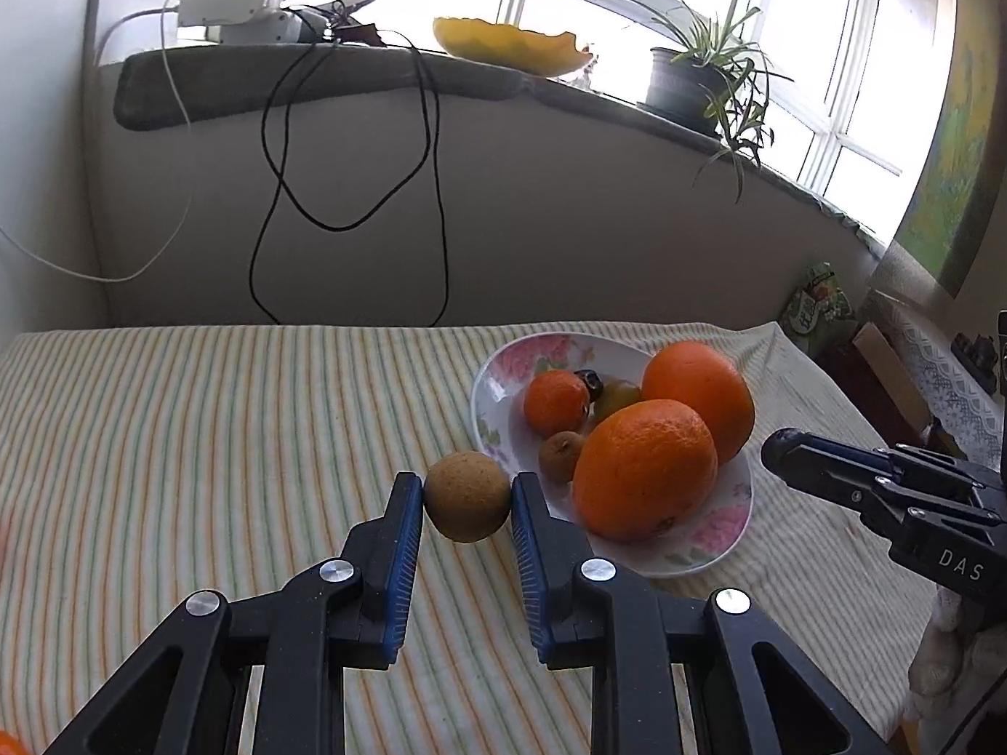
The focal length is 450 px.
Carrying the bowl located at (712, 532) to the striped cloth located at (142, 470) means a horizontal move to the left in the frame.
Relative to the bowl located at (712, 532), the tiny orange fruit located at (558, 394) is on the left in the image.
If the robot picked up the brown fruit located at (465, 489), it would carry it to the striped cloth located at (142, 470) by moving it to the left in the frame.
